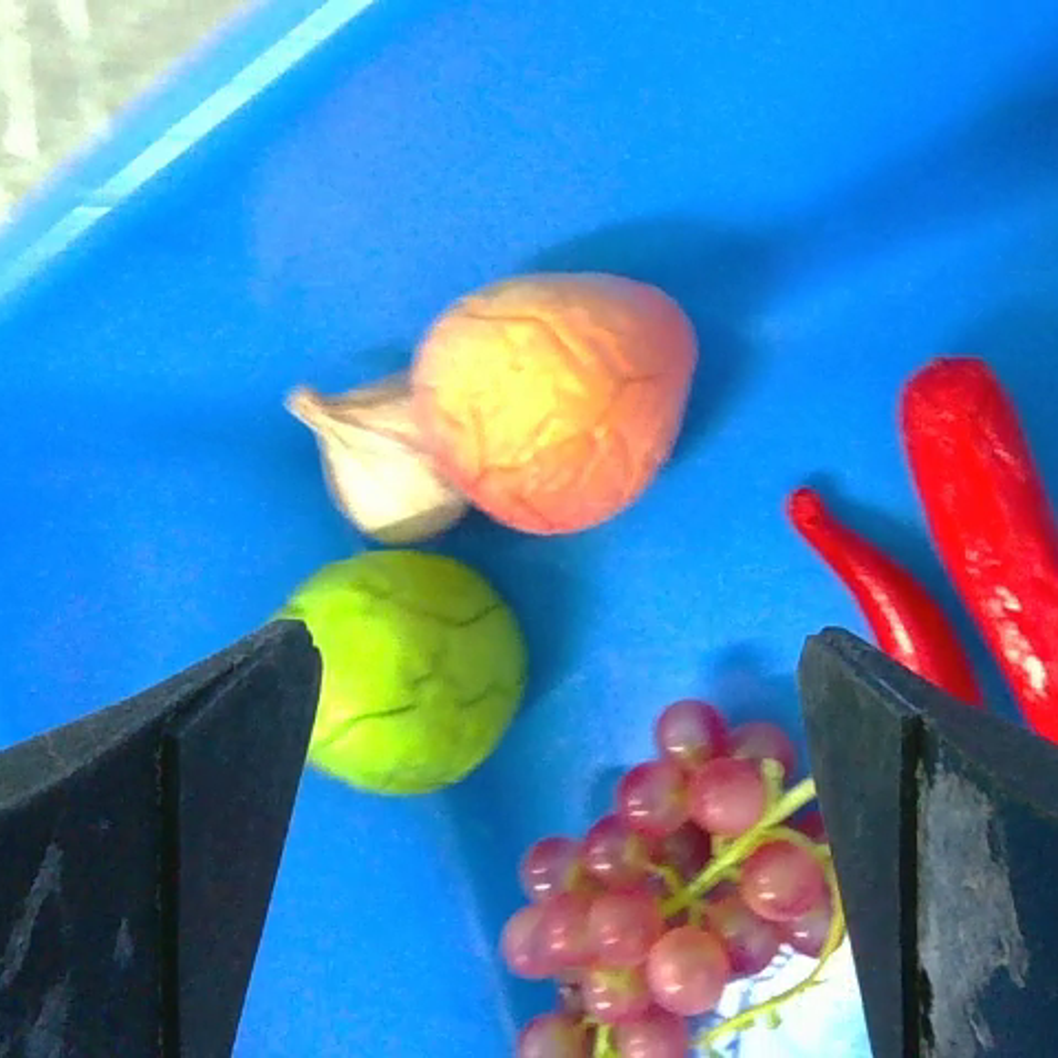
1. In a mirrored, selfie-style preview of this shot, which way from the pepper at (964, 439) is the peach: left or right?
Right
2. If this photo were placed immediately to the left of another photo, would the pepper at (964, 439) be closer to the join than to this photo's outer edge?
Yes
